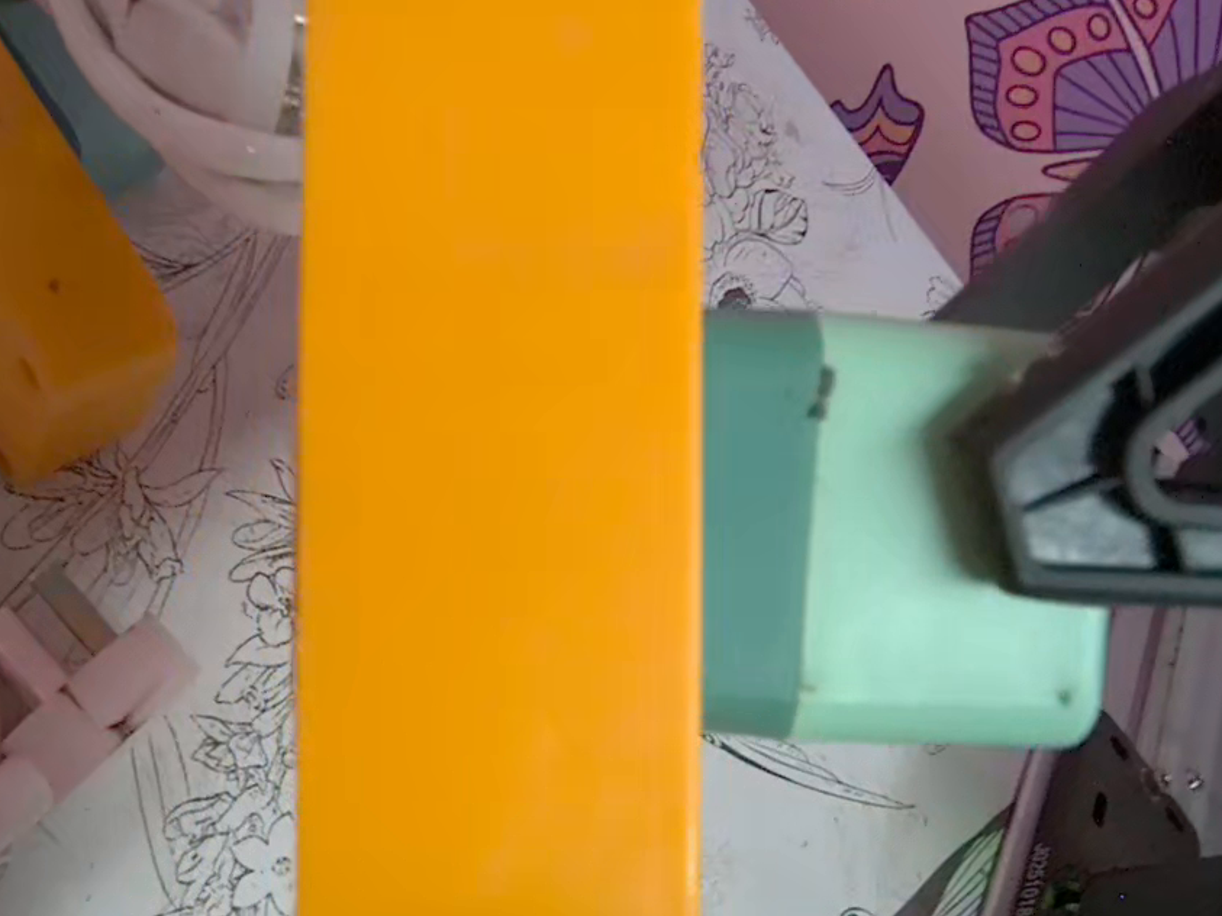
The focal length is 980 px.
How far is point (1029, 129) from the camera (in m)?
0.476
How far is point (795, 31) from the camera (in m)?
0.521
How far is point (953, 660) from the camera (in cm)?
8.9
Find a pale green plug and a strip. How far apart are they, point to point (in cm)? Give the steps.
Pale green plug: pixel (860, 532), depth ≈ 8.9 cm
Strip: pixel (497, 396), depth ≈ 6.9 cm
Offset in the image plane ≈ 3.4 cm
Depth offset = 8.9 − 6.9 = 2.0 cm
Total distance = √(offset in the image plane² + depth offset²) = √(3.4² + 2.0²) = 3.9 cm
